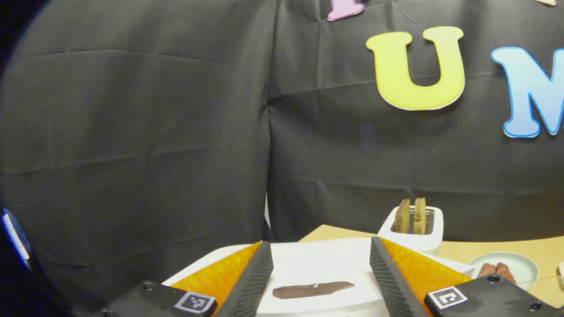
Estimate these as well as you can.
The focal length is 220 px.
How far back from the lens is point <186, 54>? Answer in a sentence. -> It's roughly 0.730 m from the lens.
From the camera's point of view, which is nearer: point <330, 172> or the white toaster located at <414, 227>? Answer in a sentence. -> It looks like the white toaster located at <414, 227> is nearer.
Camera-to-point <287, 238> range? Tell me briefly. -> Roughly 1.046 m.
